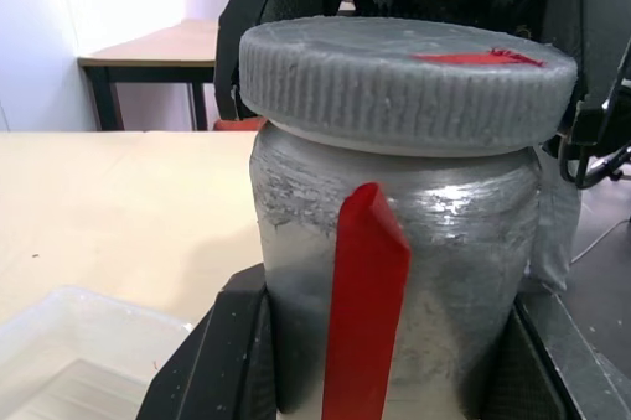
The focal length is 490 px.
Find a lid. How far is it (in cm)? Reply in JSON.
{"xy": [377, 84], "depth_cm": 5.6}
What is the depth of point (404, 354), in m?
0.070
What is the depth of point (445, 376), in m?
0.073
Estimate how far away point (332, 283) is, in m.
0.066
